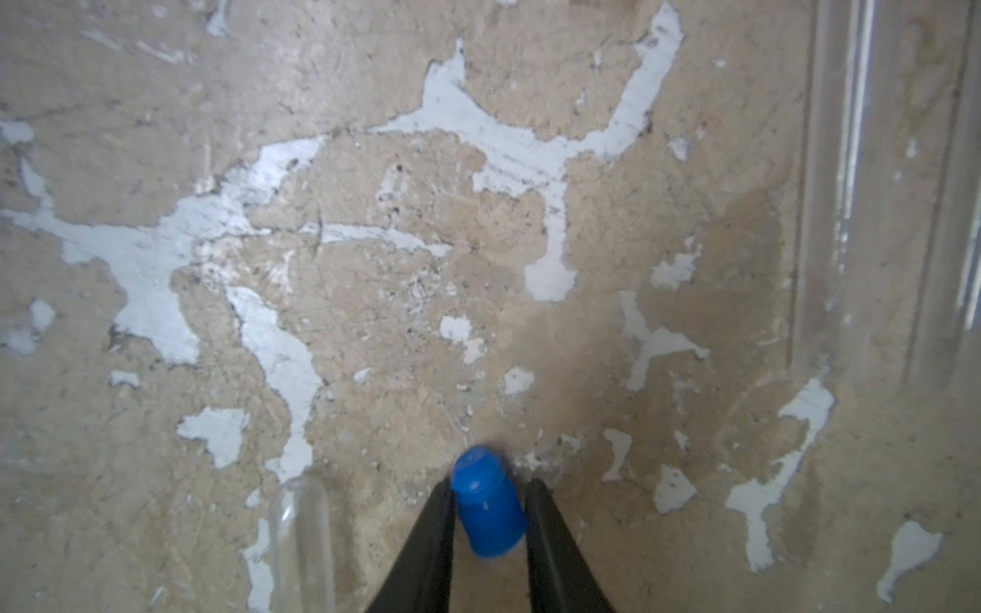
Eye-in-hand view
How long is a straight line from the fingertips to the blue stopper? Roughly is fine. 1 centimeter
